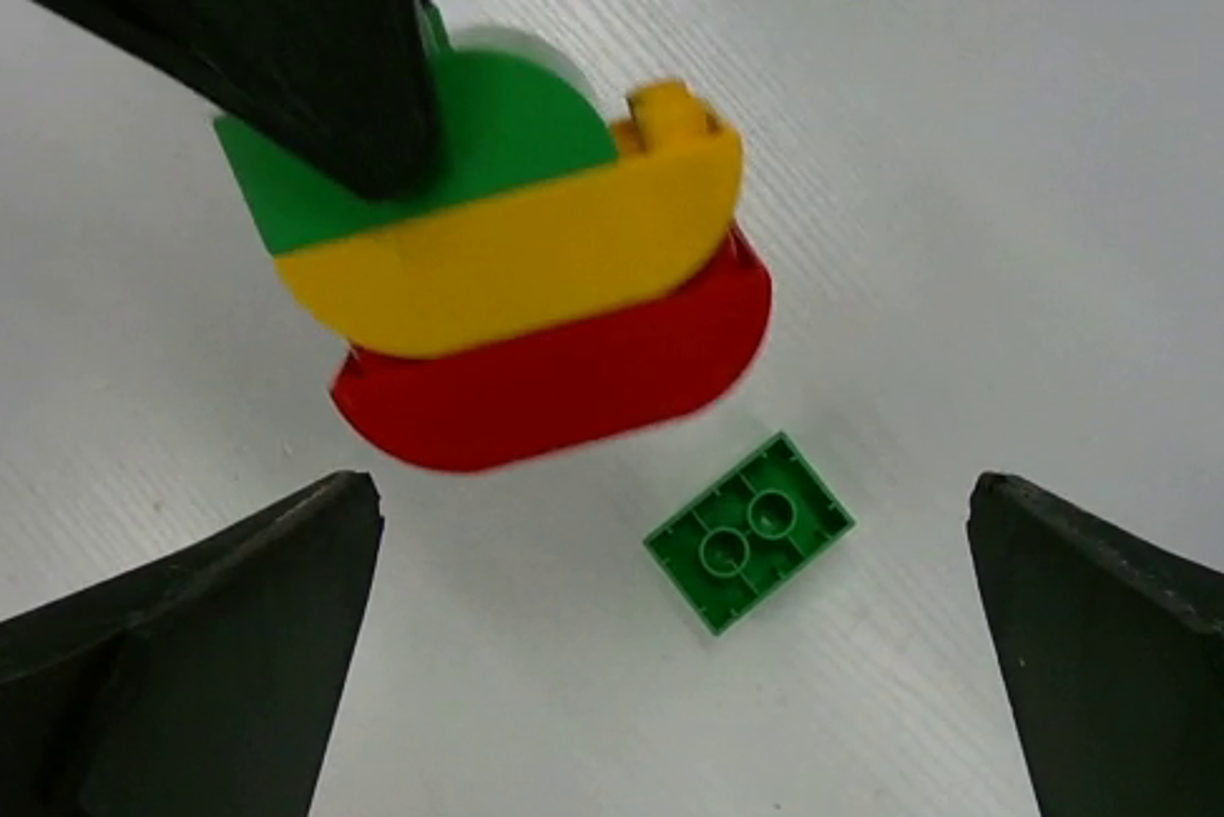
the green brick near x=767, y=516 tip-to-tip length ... 4.8 centimeters
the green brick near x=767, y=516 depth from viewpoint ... 26.8 centimeters
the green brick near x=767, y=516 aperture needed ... 3.1 centimeters
